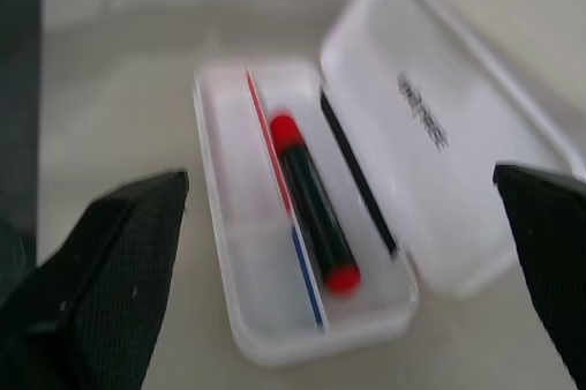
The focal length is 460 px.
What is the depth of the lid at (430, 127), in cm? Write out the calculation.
Physical size ≈ 9.3 cm
Edge pixels: (368, 182), (502, 66)
Size in pixels = √((502 − 368)² + (182 − 66)²) = 177 px
Distance = focal length × physical size / size in pixels = 460 × 9.3 / 177 = 24.2 cm
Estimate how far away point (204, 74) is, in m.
0.316
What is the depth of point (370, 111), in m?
0.273
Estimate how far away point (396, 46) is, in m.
0.269
